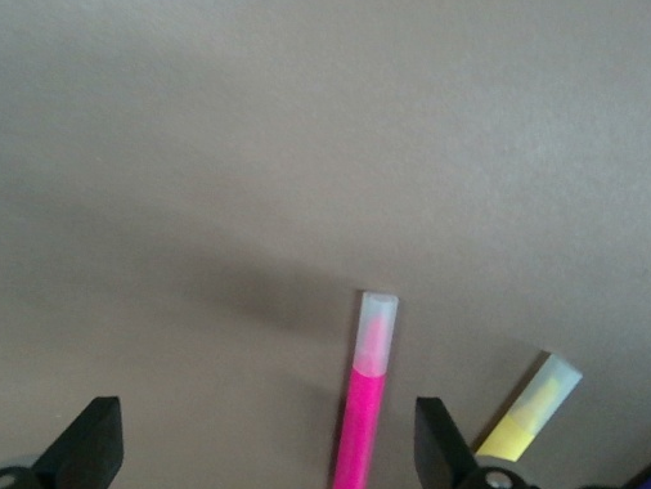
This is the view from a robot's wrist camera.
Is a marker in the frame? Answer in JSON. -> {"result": true}
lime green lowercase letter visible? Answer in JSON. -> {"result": false}
